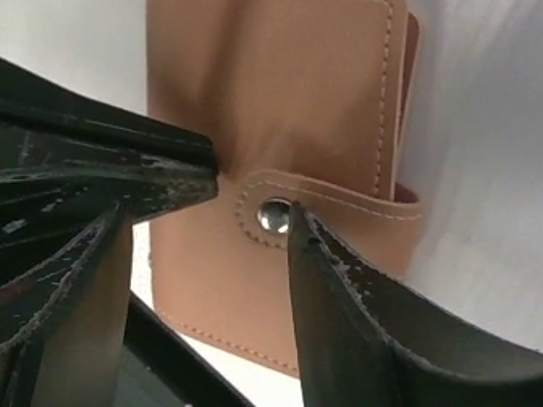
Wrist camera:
The lateral shift required before the jaws line up with the metal snap at (275, 210) is 1.6 cm to the right.
The sideways correction needed to align the end effector with the card holder at (293, 71) is 1.9 cm to the right.
The along-axis distance from the fingertips to the metal snap at (275, 210) works out to 0.7 cm.
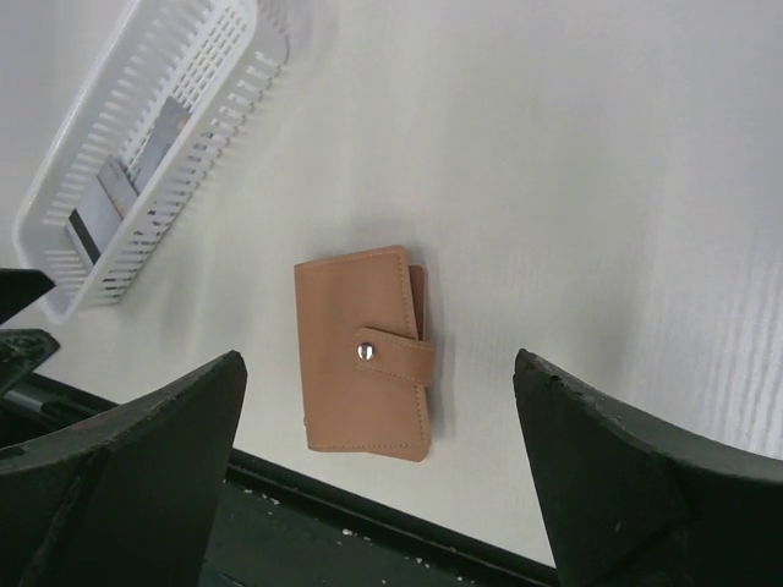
The lateral shift required before the jaws line up with the card holder at (365, 355) is 1.0 cm to the left.
The along-axis distance from the fingertips to the card holder at (365, 355) works out to 5.6 cm.
